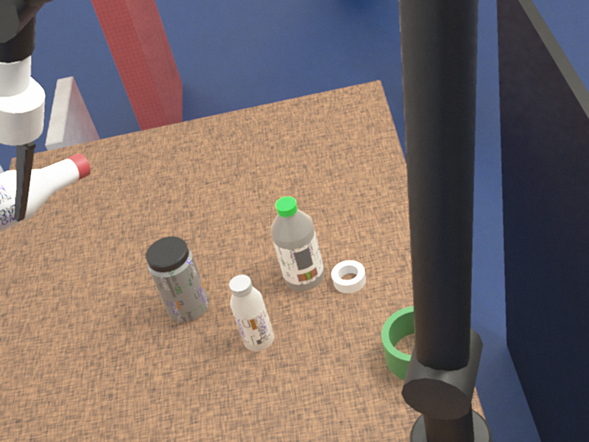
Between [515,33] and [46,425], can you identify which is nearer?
[46,425]

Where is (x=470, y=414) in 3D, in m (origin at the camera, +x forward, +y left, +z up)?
(1.011, -0.206, -0.225)

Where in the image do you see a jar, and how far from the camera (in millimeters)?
(177, 278), 1261 millimeters

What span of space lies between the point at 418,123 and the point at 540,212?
3.211ft

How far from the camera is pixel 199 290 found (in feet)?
4.283

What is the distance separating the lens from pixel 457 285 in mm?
834

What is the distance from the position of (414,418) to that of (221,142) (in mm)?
715

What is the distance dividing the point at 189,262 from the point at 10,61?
499mm

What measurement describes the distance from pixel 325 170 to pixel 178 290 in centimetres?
39.0

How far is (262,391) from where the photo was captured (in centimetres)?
121.1

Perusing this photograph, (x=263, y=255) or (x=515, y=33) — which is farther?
(x=515, y=33)

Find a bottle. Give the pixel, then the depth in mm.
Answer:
[250,314], 1210 mm

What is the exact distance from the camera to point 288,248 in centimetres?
127.0

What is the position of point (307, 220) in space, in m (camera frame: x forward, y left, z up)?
(1.271, -0.019, 0.001)

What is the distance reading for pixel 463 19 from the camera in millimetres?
631

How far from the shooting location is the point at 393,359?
116.2 cm

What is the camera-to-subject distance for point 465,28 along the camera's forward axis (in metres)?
0.638

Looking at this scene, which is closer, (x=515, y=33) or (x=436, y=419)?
(x=436, y=419)

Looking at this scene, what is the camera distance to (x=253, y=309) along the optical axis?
120.6cm
